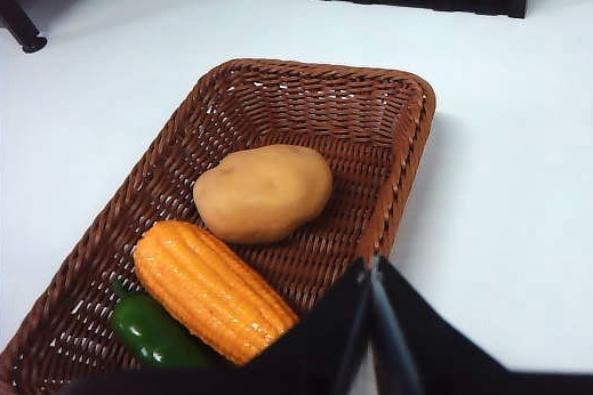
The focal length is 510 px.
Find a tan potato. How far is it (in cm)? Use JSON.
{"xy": [262, 192], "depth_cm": 32.8}
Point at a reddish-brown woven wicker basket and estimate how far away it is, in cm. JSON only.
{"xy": [399, 143], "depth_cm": 36.9}
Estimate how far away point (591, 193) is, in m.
0.38
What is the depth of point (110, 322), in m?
0.31
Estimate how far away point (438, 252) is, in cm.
36.6
